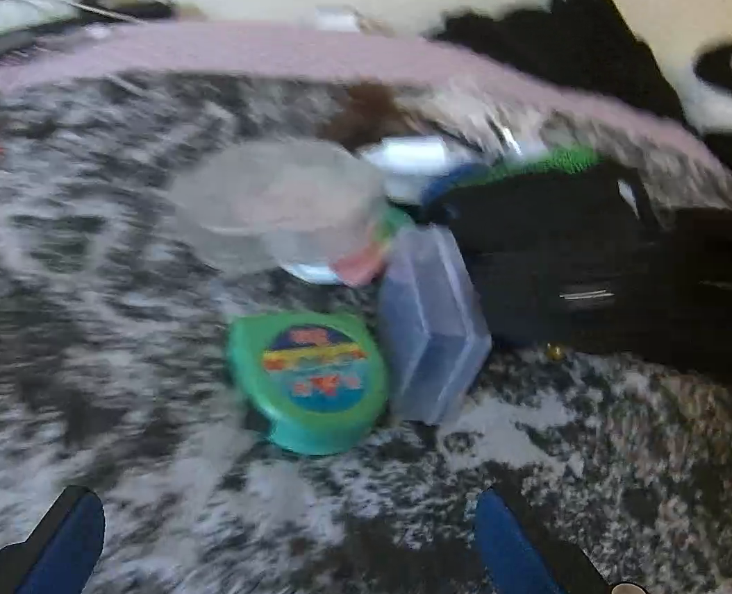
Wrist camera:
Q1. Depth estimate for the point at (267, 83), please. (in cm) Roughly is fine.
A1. 35 cm

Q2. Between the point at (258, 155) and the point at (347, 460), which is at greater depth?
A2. the point at (258, 155)

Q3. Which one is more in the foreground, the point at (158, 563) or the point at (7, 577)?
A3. the point at (7, 577)

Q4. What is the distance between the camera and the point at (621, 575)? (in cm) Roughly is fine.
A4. 16 cm

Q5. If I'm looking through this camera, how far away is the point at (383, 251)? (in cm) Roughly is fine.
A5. 22 cm

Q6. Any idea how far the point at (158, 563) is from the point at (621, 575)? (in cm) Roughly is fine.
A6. 19 cm

